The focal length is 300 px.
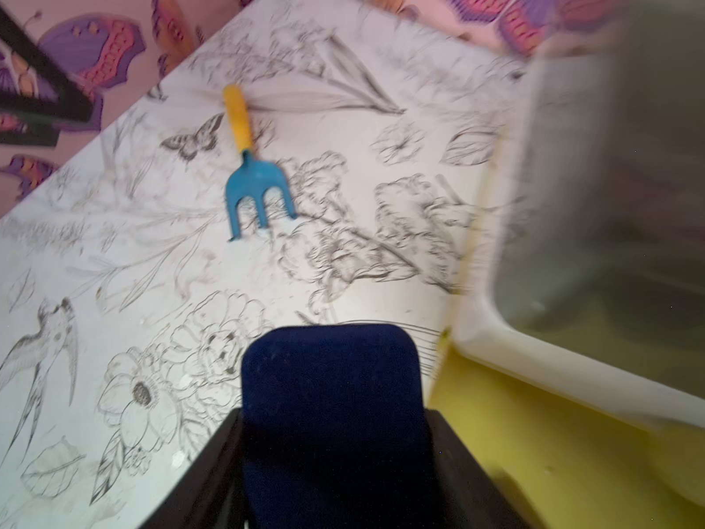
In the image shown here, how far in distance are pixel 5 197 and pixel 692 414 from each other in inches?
28.43

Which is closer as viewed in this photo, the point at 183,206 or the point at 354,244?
the point at 354,244

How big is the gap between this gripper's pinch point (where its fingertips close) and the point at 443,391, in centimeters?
17.3

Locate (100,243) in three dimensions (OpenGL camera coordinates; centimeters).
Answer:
(-29.7, 2.3, -33.6)

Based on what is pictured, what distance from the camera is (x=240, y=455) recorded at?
79mm

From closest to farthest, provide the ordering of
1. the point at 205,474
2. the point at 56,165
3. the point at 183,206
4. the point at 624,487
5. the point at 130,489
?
the point at 205,474 < the point at 624,487 < the point at 130,489 < the point at 183,206 < the point at 56,165

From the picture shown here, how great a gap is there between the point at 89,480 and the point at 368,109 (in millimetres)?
441

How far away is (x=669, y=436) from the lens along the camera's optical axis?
0.132 m

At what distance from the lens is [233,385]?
26.3 centimetres

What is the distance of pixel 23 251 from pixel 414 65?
531 mm

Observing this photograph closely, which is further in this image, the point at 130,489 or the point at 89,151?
the point at 89,151

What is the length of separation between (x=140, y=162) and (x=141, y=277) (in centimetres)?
15.9

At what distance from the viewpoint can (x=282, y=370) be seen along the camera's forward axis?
8.3 centimetres

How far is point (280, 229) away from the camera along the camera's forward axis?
314mm

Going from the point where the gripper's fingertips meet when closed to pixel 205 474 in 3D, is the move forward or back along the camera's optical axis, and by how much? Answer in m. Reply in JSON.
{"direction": "back", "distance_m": 0.028}

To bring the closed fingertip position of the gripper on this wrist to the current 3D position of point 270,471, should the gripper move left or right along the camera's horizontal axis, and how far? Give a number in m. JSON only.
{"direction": "left", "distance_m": 0.019}

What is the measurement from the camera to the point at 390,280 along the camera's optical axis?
28.2 cm

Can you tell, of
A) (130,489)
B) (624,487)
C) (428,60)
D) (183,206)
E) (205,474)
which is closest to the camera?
(205,474)

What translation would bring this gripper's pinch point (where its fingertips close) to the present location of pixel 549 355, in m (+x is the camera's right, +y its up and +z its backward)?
(0.081, 0.016, -0.025)

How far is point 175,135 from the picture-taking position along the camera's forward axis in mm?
382

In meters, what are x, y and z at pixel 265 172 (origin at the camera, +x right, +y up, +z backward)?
(-0.099, 0.097, -0.332)

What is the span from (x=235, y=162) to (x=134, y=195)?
0.437 ft

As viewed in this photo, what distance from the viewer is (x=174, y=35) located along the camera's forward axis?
477 millimetres

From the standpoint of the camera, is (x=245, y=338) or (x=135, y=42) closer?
(x=245, y=338)

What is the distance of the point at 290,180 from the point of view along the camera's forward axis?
0.336 metres

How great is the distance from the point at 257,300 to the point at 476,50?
1.270ft

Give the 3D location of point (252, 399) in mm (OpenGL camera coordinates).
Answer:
(-28, -35, -83)
